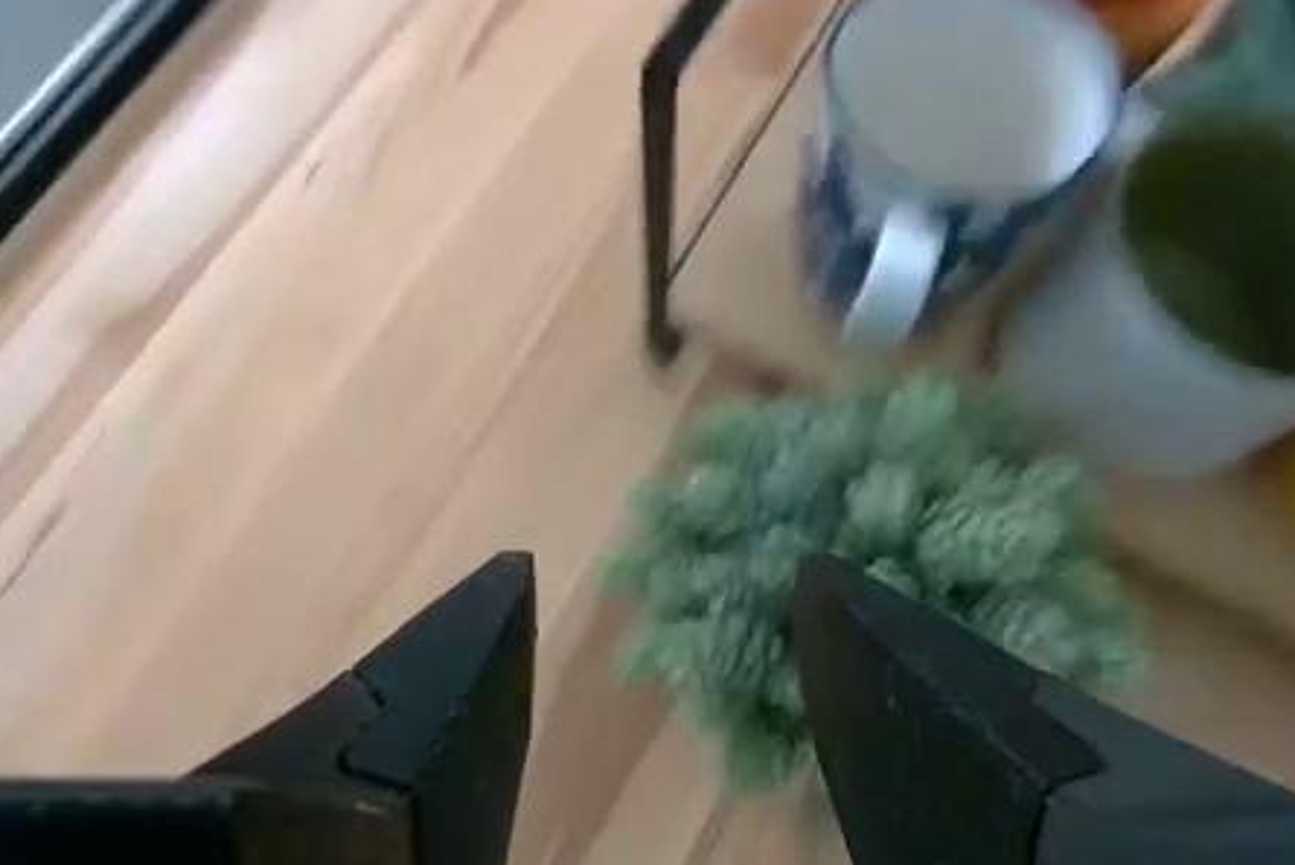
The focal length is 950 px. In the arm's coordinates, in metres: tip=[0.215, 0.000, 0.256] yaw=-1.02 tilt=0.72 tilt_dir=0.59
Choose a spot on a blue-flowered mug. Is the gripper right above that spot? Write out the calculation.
Blue-flowered mug: at (970, 56)
Where the gripper would land: (645, 738)
Offset right in the image ≈ 0.102 m
Offset up in the image ≈ 0.191 m
Image right, in the arm's axes = (cos(yaw), sin(yaw)) = (cos(-1.02), sin(-1.02)) = (0.523, -0.852)
Image up, in the arm's axes = (-sin(yaw), cos(yaw)) = (0.852, 0.523)
Move = offset right × image right + offset up × image up = 0.102 × (0.523, -0.852) + 0.191 × (0.852, 0.523) = (0.216, 0.013) m
New position = tip + move = (0.215, 0.000) + (0.216, 0.013) = (0.431, 0.013) m
Distance to move = √(0.216² + 0.013²) = 0.216 m
Lined up (within 0.02 m)? 0.216 ≥ 0.02, so no
